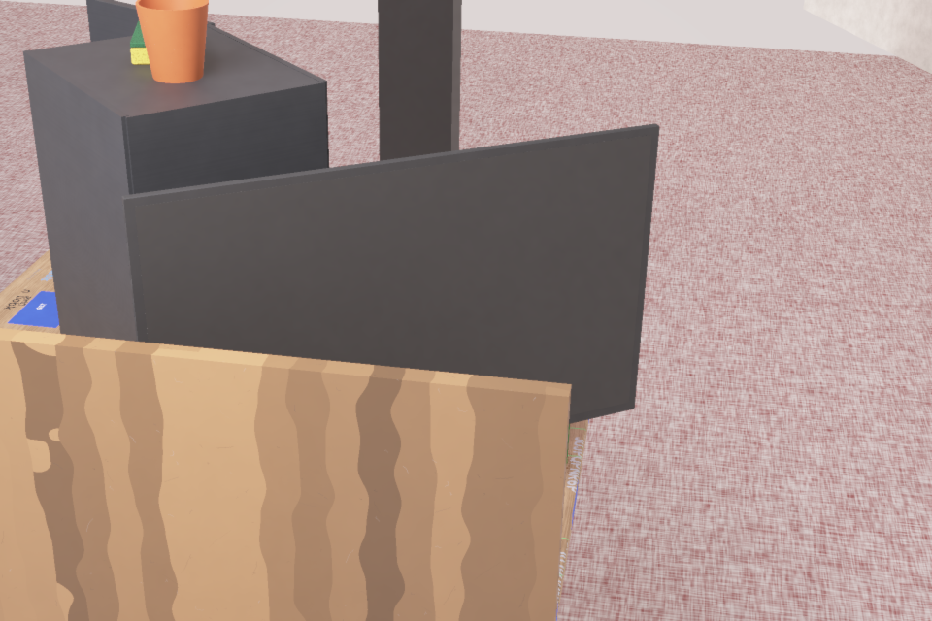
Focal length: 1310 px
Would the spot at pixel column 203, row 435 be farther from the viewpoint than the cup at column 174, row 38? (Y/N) N.
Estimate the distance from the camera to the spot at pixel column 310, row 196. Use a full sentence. The image puts the spot at pixel column 310, row 196 at a depth of 1.23 metres.
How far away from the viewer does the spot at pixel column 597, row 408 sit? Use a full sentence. From the lens, the spot at pixel column 597, row 408 is about 1.50 metres away.
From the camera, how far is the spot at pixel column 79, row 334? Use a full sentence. Relative to the camera, the spot at pixel column 79, row 334 sits at a depth of 1.58 metres.
